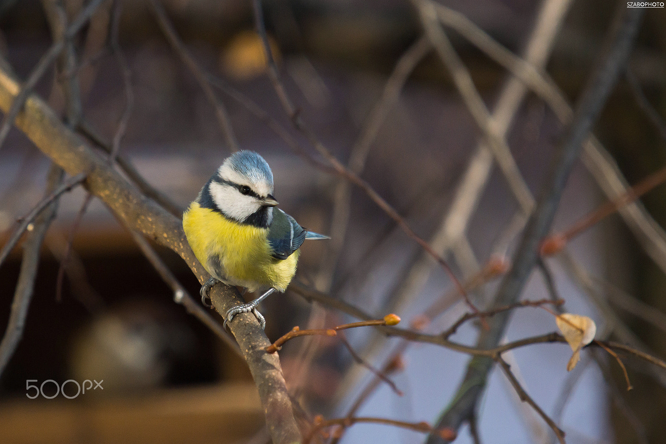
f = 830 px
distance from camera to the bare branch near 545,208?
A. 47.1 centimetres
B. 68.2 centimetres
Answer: A
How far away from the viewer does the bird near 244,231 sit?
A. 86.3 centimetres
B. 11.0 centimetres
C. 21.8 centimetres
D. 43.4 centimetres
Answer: D
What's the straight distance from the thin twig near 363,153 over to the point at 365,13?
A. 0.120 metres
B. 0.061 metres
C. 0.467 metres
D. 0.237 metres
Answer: A
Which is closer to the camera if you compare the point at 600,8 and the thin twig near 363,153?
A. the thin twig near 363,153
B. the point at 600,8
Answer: A
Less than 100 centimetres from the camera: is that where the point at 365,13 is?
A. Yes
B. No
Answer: A
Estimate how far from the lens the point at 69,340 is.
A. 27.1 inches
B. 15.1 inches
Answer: A
